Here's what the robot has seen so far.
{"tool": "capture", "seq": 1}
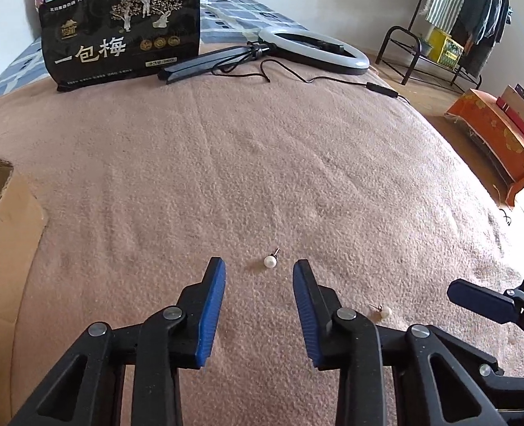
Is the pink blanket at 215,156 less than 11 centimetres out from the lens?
No.

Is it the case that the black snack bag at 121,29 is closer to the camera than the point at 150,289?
No.

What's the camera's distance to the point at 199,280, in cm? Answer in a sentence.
In this image, the depth of the point at 199,280 is roughly 15.9 centimetres.

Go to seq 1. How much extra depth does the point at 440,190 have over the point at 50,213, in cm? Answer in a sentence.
From the camera, the point at 440,190 is more distant than the point at 50,213 by 10.5 centimetres.

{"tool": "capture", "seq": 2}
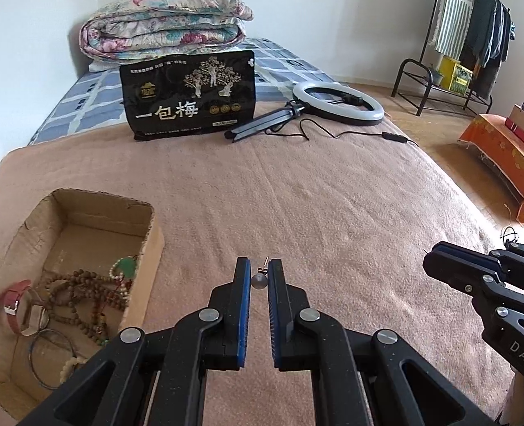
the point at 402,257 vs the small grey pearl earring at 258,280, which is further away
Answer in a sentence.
Between the point at 402,257 and the small grey pearl earring at 258,280, the greater distance from the camera belongs to the point at 402,257.

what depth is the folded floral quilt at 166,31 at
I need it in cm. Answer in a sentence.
The camera is separated from the folded floral quilt at 166,31 by 78.4 centimetres.

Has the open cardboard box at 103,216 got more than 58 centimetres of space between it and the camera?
No.

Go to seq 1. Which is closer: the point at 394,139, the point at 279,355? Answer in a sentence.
When the point at 394,139 and the point at 279,355 are compared by distance to the camera, the closer is the point at 279,355.

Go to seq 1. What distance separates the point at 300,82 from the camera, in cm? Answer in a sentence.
From the lens, the point at 300,82 is about 34.8 centimetres away.

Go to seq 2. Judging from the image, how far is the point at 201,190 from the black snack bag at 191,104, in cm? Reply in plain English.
Straight-line distance, the point at 201,190 to the black snack bag at 191,104: 16.7 centimetres.

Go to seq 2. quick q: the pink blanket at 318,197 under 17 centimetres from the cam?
No.

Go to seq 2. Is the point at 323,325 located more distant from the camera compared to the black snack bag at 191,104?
No.

